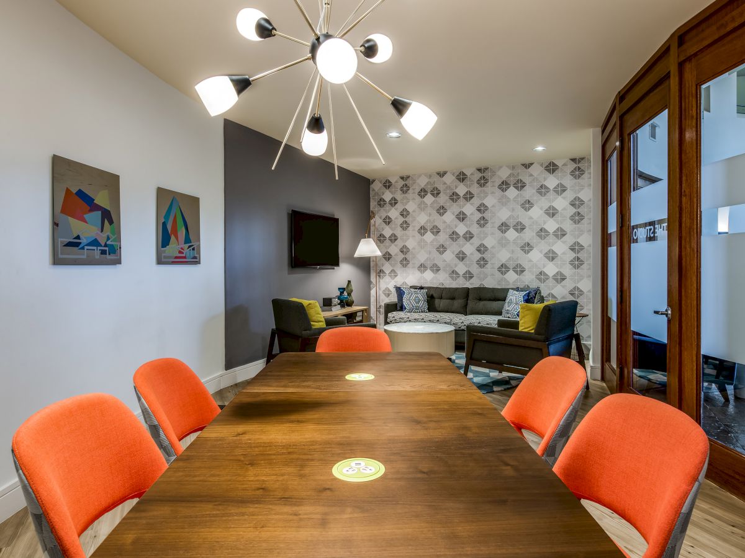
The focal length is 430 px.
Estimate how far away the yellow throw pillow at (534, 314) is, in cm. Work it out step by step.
Endpoints: (520, 304), (552, 304)
Physical size ≈ 29.6 cm
Size in the image = 552 - 520 = 32 px
Distance = focal length · physical size / size in the image = 430 · 29.6 / 32 = 397.8 cm
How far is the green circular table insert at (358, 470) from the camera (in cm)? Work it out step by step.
Endpoints: (331, 470), (385, 470)
Physical size ≈ 11.7 cm
Size in the image = 385 - 331 = 54 px
Distance = focal length · physical size / size in the image = 430 · 11.7 / 54 = 93.2 cm
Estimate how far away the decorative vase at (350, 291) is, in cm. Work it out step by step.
Endpoints: (349, 279), (350, 306)
Physical size ≈ 36.4 cm
Size in the image = √((350 - 349)² + (306 - 279)²) = 27 px
Distance = focal length · physical size / size in the image = 430 · 36.4 / 27 = 579.7 cm
